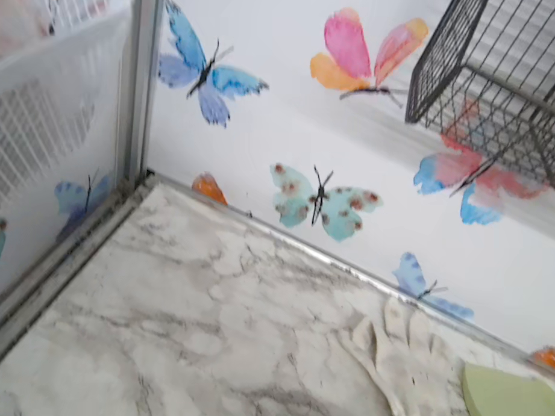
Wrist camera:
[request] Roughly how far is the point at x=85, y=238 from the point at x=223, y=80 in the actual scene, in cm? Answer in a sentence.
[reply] From the point at x=85, y=238 to the point at x=223, y=80 it is 25cm.
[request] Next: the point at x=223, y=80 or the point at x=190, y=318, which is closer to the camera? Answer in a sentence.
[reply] Between the point at x=223, y=80 and the point at x=190, y=318, the one more in the foreground is the point at x=190, y=318.
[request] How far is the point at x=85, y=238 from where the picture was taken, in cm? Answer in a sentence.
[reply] From the lens, the point at x=85, y=238 is about 49cm away.
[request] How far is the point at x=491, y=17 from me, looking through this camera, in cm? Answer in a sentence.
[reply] The range from the camera to the point at x=491, y=17 is 39cm.
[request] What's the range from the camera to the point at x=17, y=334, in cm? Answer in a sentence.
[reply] By my estimate, the point at x=17, y=334 is 37cm from the camera.
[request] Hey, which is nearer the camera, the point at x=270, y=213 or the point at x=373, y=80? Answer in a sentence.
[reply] In this photo, of the point at x=270, y=213 and the point at x=373, y=80, the one closer to the camera is the point at x=373, y=80.
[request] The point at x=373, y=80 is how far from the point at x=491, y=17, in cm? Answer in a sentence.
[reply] The estimated distance from the point at x=373, y=80 to the point at x=491, y=17 is 12cm.
